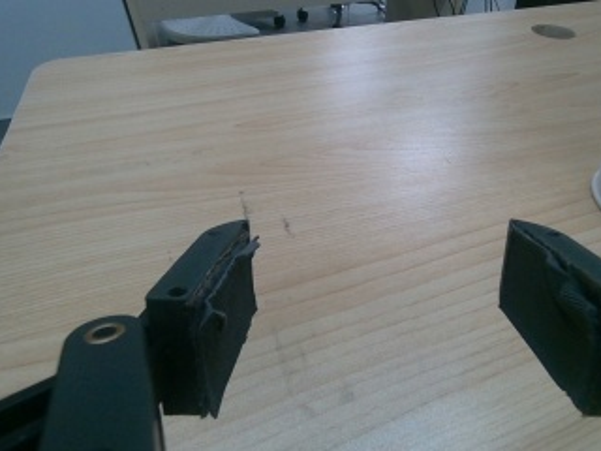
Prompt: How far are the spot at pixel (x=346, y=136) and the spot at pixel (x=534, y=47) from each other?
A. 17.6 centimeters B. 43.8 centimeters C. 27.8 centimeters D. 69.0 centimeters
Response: C

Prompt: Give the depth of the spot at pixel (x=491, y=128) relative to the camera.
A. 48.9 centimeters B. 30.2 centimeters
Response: B

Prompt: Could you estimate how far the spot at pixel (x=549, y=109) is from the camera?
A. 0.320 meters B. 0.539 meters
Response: A

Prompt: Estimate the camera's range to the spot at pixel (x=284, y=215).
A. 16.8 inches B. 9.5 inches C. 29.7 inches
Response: B

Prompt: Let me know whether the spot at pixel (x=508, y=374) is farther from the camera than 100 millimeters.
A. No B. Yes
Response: B

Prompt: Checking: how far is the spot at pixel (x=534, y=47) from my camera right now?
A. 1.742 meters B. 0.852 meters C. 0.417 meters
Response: C

